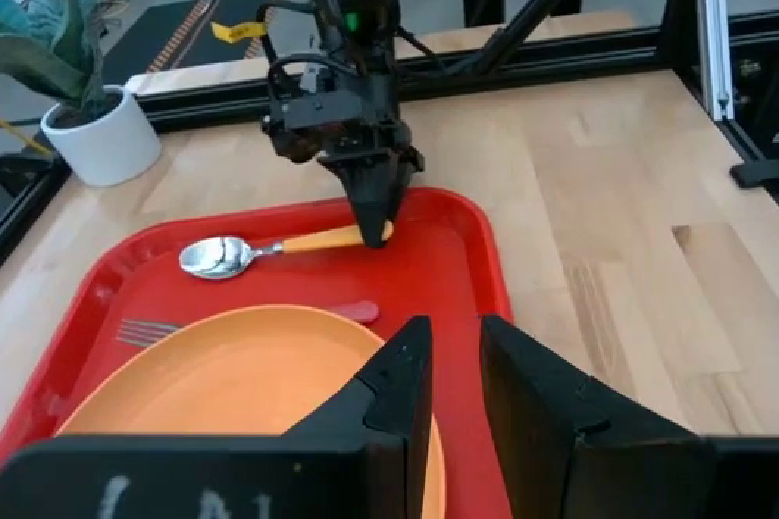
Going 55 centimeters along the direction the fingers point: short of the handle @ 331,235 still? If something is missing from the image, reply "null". No
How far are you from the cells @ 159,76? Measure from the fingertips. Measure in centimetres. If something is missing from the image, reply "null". null
